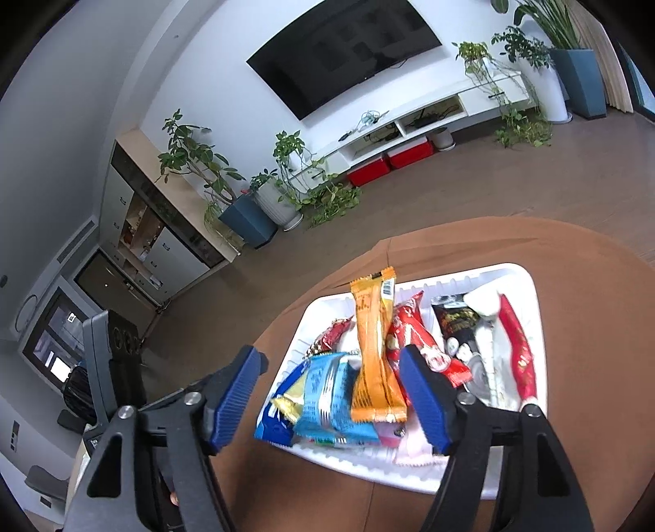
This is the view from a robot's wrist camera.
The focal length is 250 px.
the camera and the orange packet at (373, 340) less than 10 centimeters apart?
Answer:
no
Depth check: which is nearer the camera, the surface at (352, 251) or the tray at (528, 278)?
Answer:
the tray at (528, 278)
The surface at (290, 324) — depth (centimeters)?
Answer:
42.1 centimeters
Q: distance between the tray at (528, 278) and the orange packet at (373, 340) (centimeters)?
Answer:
14.9 centimeters
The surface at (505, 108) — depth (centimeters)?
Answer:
121.0 centimeters
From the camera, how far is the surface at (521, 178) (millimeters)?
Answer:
1013 millimeters
